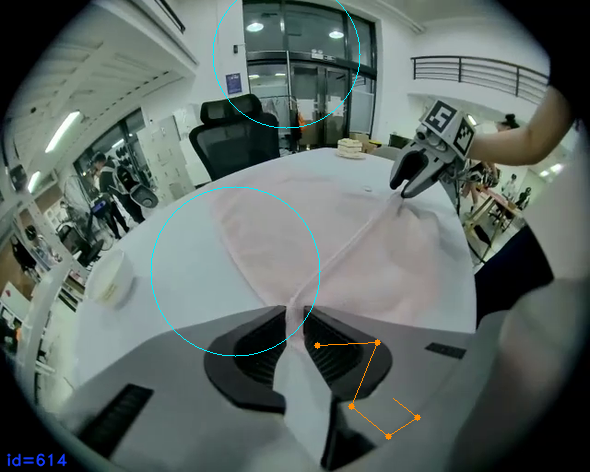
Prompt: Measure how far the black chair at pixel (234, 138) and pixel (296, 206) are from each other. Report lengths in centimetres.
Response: 73.3

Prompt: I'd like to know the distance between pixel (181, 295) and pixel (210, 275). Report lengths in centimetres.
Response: 4.9

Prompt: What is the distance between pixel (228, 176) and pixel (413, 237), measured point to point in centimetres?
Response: 53.6

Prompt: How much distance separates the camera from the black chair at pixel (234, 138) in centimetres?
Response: 66.8

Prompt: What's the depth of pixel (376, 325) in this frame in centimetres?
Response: 6.5

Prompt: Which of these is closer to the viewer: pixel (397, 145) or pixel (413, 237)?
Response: pixel (413, 237)

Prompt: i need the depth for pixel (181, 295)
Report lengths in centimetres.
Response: 14.2

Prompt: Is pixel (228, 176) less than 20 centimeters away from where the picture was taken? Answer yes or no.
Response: No

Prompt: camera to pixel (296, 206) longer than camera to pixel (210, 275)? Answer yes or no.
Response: Yes

